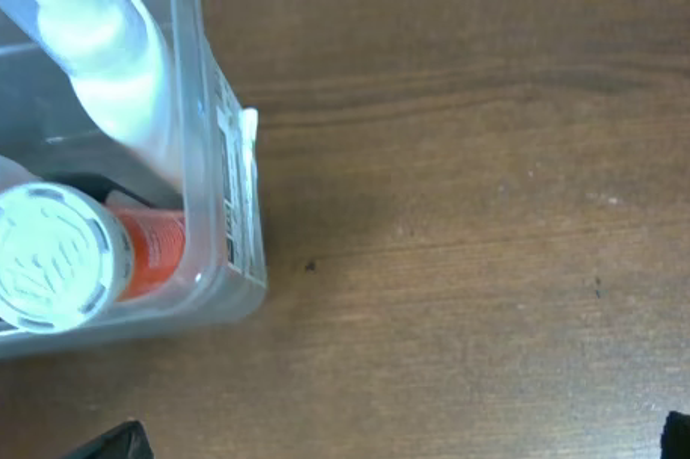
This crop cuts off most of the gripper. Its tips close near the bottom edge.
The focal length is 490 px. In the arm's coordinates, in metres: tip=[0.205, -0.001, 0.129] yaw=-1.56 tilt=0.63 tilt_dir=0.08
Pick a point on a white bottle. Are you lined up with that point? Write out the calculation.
White bottle: pixel (100, 36)
Going straight down, the gripper lands at: (403, 403)
Error right in the picture ≈ -0.087 m
Error up in the picture ≈ 0.113 m
Picture right, in the arm's axes = (cos(yaw), sin(yaw)) = (cos(-1.56), sin(-1.56)) = (0.011, -1.000)
Picture up, in the arm's axes = (-sin(yaw), cos(yaw)) = (1.000, 0.011)
Move = error right · picture right + error up · picture up = -0.087 · (0.011, -1.000) + 0.113 · (1.000, 0.011) = (0.112, 0.088) m
Target = tip + move = (0.205, -0.001) + (0.112, 0.088) = (0.317, 0.087) m
Length of the move = √(0.112² + 0.088²) = 0.142 m
Lined up (within 0.02 m)? 0.142 ≥ 0.02, so no
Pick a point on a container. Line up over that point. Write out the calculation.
Container: pixel (23, 120)
Going straight down, the gripper lands at: (403, 403)
Error right in the picture ≈ -0.196 m
Error up in the picture ≈ 0.142 m
Picture right, in the arm's axes = (cos(yaw), sin(yaw)) = (cos(-1.56), sin(-1.56)) = (0.011, -1.000)
Picture up, in the arm's axes = (-sin(yaw), cos(yaw)) = (1.000, 0.011)
Move = error right · picture right + error up · picture up = -0.196 · (0.011, -1.000) + 0.142 · (1.000, 0.011) = (0.140, 0.198) m
Target = tip + move = (0.205, -0.001) + (0.140, 0.198) = (0.345, 0.197) m
Length of the move = √(0.140² + 0.198²) = 0.242 m
Lined up to begin with (within 0.02 m)? 0.242 ≥ 0.02, so no
